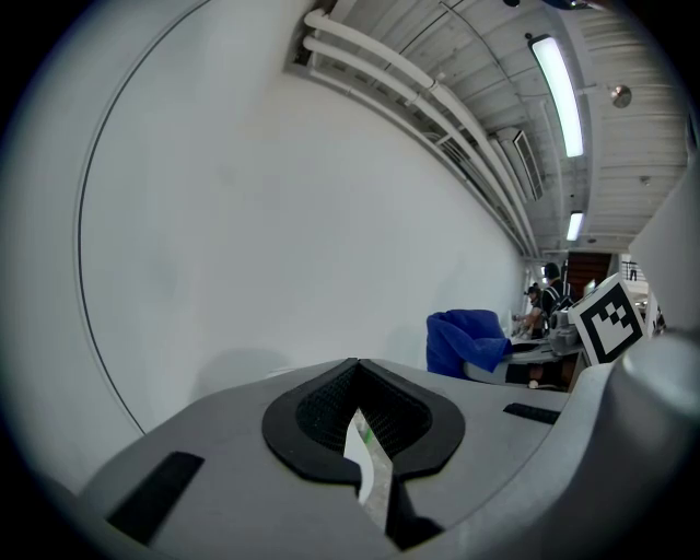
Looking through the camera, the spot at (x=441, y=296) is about 1.669 metres away.
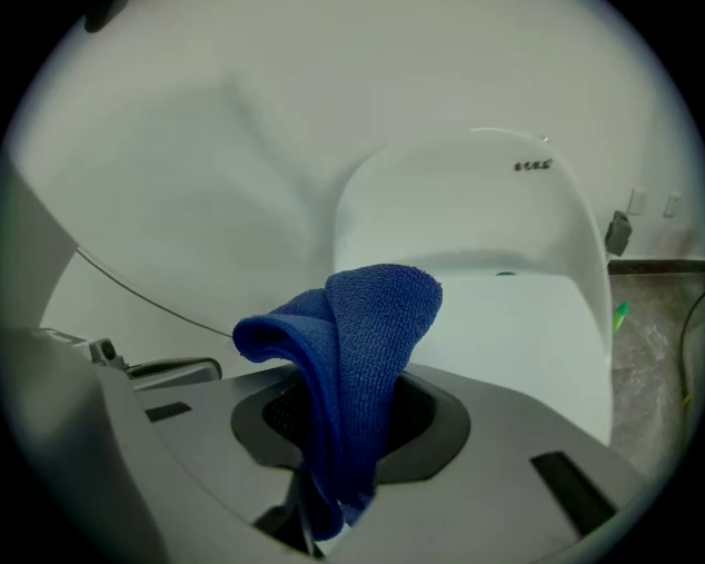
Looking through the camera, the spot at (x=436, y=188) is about 0.196 metres away.
